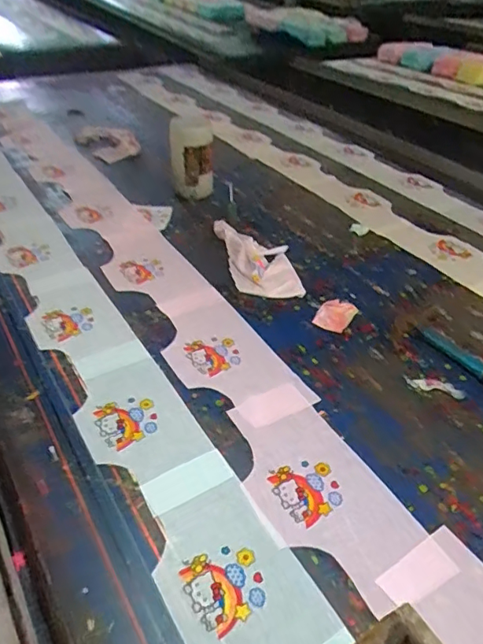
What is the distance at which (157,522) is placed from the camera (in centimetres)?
56.7

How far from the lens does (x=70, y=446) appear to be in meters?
0.639

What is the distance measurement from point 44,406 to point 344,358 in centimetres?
43.2

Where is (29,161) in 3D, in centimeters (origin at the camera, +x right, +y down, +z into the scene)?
(-52.5, -39.7, 127.3)

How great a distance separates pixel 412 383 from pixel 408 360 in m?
0.043

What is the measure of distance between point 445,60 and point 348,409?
1.944 m

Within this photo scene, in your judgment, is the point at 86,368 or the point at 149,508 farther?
the point at 86,368

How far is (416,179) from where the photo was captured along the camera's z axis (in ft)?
4.134

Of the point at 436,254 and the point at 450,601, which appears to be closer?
the point at 450,601

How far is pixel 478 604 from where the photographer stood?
51.1cm

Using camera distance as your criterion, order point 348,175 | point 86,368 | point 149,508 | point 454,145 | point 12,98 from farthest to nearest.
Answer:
point 454,145 → point 12,98 → point 348,175 → point 86,368 → point 149,508

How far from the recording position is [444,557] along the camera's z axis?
54.7 centimetres

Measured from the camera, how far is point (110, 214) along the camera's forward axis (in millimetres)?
1070

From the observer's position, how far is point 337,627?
19.27 inches

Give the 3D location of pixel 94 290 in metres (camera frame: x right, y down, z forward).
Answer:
(-0.248, -0.054, 0.864)

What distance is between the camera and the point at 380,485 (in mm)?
608

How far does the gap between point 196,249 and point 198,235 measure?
5.0cm

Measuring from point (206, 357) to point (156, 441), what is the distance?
0.165 meters

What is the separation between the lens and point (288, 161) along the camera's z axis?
132.1 cm

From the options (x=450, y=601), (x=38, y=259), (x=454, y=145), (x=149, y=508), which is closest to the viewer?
(x=450, y=601)

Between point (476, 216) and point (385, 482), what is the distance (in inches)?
31.64

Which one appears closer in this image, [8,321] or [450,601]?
[450,601]

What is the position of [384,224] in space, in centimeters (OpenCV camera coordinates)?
(30.3, -20.6, 109.0)
